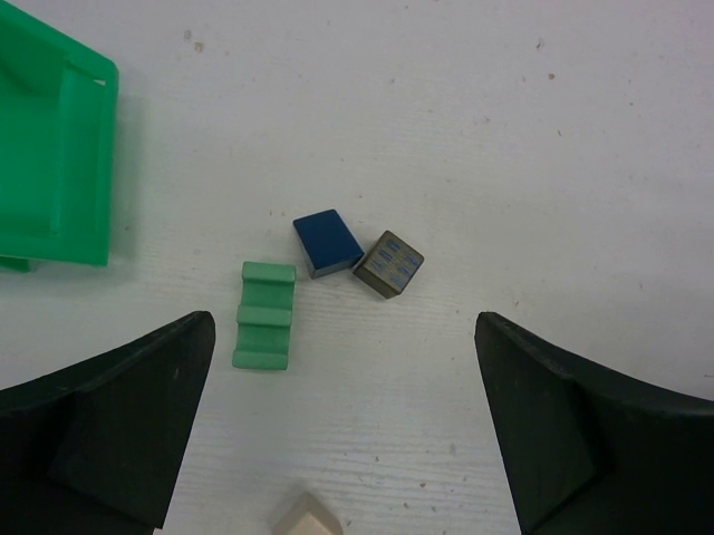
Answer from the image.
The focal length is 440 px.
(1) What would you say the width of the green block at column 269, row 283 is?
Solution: 1.2 inches
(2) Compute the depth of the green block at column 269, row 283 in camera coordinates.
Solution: 9.9 inches
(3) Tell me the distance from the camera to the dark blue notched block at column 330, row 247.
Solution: 10.0 inches
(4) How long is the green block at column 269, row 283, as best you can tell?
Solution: 2.3 inches
